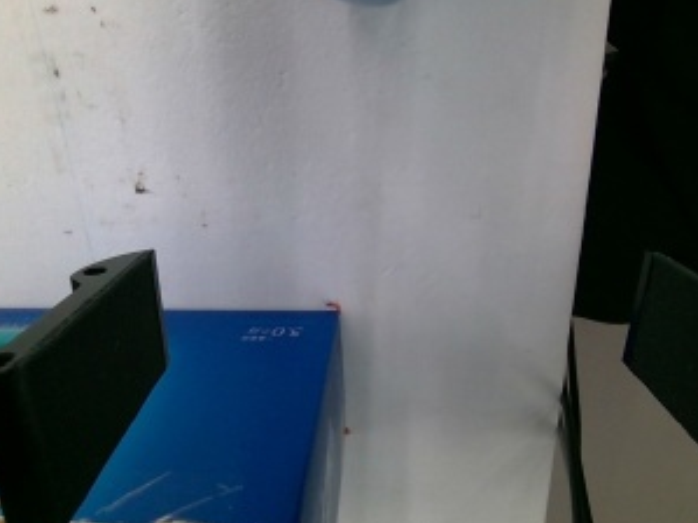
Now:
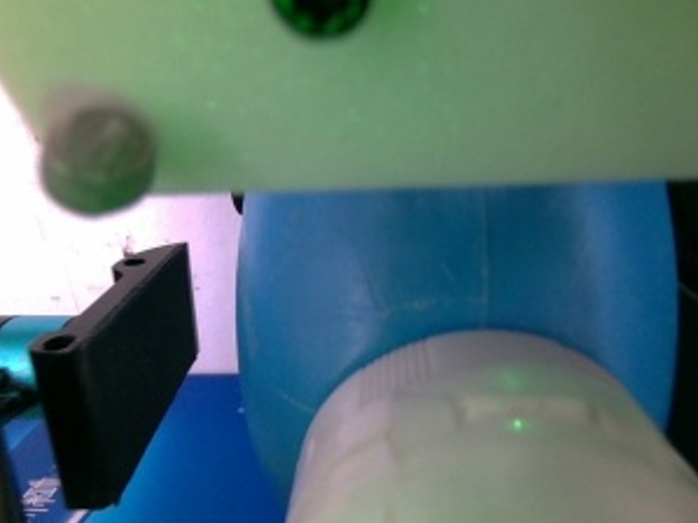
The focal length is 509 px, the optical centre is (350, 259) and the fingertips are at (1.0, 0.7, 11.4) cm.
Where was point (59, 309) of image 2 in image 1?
[71, 244]
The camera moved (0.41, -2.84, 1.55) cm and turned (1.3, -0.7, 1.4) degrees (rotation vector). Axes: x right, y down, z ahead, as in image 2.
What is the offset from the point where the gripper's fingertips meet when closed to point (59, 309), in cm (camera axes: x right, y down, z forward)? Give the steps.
Match in image 1: (71, 244)
Lens distortion: small
Without the rotation = (71, 244) rotated by (-1.3, 0.7, -1.4) degrees = (79, 262)
Disparity in y = 262 - 309 = -47 px
Pixels from centre = 262 - 259 = 3 px
Depth = (focal length × move down - pixels from centre × move ahead) / disparity = (509 × (-2.84) - 3 × 1.55) / (-47) = (-1445.56 - 4.65) / (-47) = -1450.21 / (-47) = 30.9 cm
Right of the camera = (x - centre x) × depth / focal length = (59 - 350) × 30.9 / 509 = -17.7 cm
Down from the camera = (y - centre y) × depth / focal length = (309 - 259) × 30.9 / 509 = 3.0 cm
From the fingertips = (right, down, depth) - fingertips = (-17.7, 3.0, 30.9) - (1.0, 0.7, 11.4) = (-18.7, 2.3, 19.5) cm
Between the fingers? no
